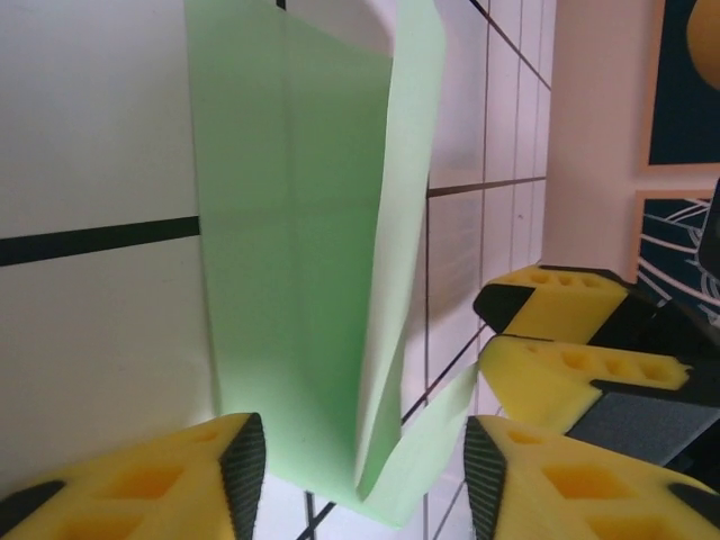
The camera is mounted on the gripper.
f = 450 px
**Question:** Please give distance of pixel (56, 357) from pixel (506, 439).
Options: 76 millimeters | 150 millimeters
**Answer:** 76 millimeters

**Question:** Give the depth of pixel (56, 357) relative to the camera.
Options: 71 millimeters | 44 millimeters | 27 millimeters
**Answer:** 71 millimeters

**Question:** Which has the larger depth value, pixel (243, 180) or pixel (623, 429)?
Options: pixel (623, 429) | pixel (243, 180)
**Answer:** pixel (623, 429)

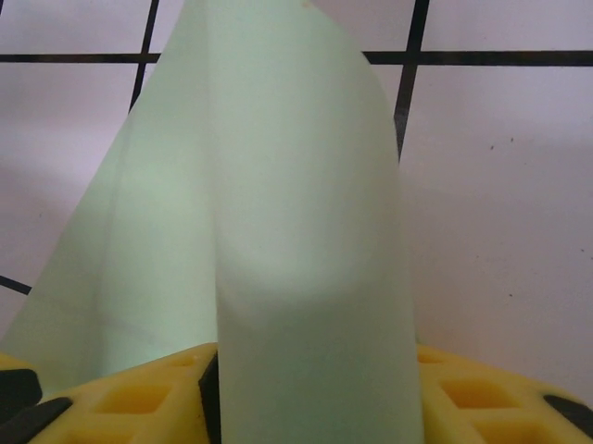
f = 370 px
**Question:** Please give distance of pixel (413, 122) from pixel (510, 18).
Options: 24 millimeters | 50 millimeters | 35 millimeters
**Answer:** 35 millimeters

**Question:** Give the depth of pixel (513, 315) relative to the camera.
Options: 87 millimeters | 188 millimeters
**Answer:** 87 millimeters

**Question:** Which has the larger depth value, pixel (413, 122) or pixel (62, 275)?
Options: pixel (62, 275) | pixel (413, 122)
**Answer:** pixel (62, 275)

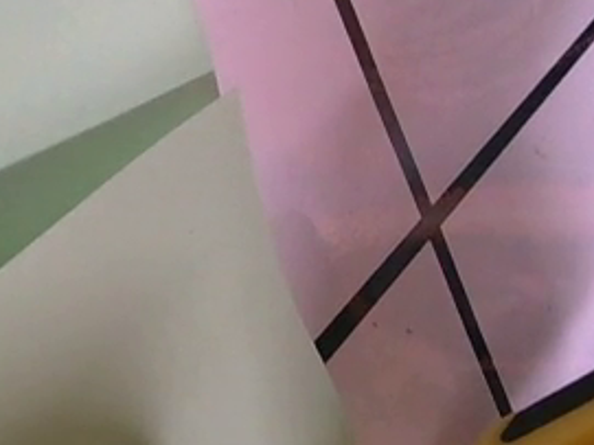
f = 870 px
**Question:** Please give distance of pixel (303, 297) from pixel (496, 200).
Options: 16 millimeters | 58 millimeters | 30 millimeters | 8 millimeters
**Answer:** 58 millimeters

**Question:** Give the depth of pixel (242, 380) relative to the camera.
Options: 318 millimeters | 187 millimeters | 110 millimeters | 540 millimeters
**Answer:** 110 millimeters

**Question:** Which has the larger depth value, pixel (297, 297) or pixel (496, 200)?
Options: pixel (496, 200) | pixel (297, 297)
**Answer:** pixel (496, 200)

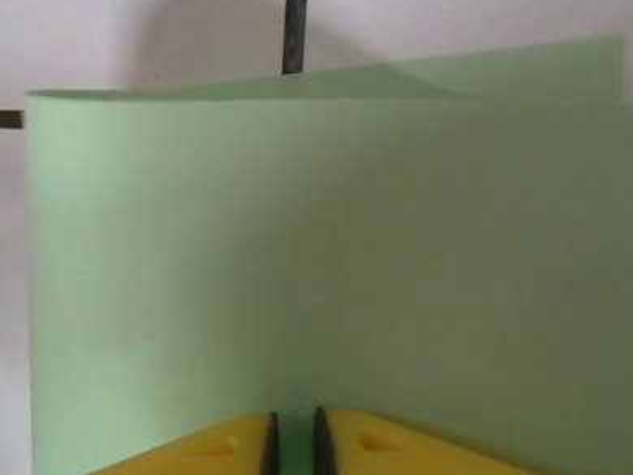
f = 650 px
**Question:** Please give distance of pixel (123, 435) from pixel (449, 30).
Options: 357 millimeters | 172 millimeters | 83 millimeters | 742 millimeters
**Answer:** 83 millimeters

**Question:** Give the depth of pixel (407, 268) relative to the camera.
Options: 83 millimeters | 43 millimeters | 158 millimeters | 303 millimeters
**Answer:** 83 millimeters

